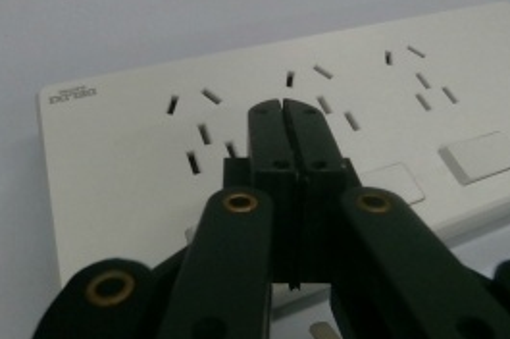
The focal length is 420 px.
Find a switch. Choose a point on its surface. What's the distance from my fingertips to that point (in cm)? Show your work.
Where the fingertips would meet: pixel (274, 139), depth ≈ 11.4 cm
Switch: pixel (480, 156), depth ≈ 14.1 cm
Forward = object depth − fingertip depth = 14.1 − 11.4 = 2.7 cm
Right of the fingertips ≈ 7.2 cm
Down from the fingertips ≈ 0.8 cm
Total distance = √(forward² + right² + down²) = √(2.7² + 7.2² + 0.8²) = 7.7 cm
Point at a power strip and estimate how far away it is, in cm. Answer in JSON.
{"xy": [474, 124], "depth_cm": 15.1}
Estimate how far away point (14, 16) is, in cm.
19.3
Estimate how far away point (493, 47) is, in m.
0.179
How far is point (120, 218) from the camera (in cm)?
11.7
